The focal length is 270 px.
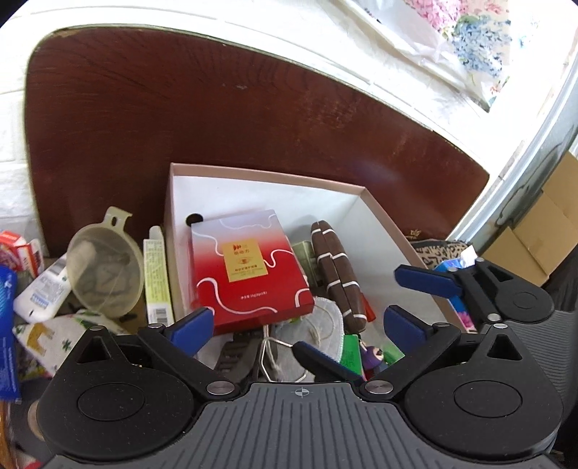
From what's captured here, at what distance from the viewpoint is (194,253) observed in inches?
10.28

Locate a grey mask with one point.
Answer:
[311, 336]

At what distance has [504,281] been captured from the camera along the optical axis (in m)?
0.142

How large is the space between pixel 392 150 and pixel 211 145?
0.809 ft

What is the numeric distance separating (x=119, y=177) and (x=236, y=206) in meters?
0.139

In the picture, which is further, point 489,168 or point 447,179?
point 489,168

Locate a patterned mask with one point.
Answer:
(51, 336)

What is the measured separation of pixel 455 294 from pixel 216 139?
244 mm

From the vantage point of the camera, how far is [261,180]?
0.291 m

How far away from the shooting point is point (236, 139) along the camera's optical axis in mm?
250

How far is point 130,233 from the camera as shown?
266 mm

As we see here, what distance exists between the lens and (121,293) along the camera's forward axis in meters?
0.233

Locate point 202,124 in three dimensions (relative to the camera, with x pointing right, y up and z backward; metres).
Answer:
(-0.090, 0.112, -0.223)

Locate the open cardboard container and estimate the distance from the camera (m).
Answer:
(267, 180), 0.296 m

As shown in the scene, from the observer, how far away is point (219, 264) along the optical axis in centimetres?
25.5

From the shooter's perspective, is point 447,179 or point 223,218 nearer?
point 223,218

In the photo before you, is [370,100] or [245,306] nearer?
[245,306]

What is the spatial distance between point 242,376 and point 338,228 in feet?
0.894

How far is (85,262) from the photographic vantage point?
0.207m

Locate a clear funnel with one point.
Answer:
[105,271]

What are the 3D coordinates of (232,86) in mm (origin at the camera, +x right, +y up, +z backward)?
(-60, 142, -207)

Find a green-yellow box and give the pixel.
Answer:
[155, 274]

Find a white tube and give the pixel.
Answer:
(43, 289)
